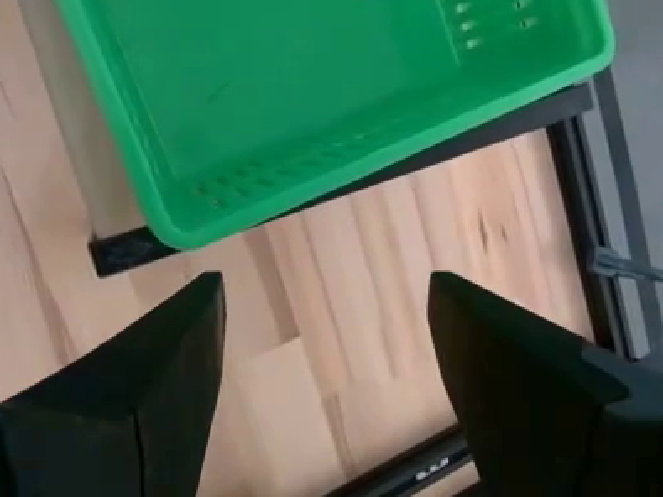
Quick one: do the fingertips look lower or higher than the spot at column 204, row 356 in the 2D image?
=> higher
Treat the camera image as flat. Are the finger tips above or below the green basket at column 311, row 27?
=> below
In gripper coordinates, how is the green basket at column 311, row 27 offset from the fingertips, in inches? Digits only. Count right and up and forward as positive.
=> +0.0, +1.7, +4.8
